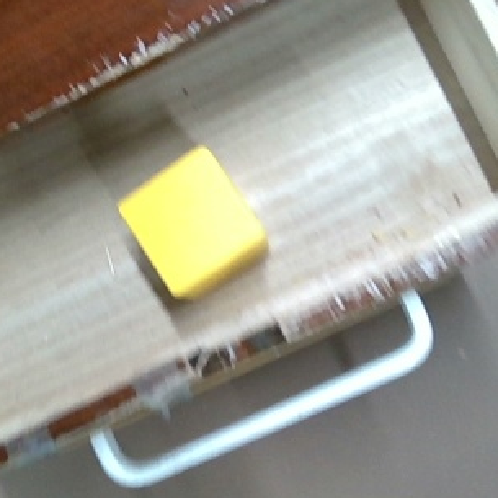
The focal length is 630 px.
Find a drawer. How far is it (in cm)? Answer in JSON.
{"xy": [373, 110], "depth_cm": 32.2}
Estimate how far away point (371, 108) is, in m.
0.322
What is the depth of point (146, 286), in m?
0.333
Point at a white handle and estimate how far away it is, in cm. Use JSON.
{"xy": [129, 472], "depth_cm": 29.4}
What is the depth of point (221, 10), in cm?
24.4
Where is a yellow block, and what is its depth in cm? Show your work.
Position in the image: (195, 227)
Edge pixels: (159, 173), (228, 276)
Span in the image = √((228 - 159)² + (276 - 173)²) = 124 px
Physical span ≈ 5.6 cm
Depth = focal length × physical span / span in the image = 630 × 5.6 / 124 = 28.5 cm
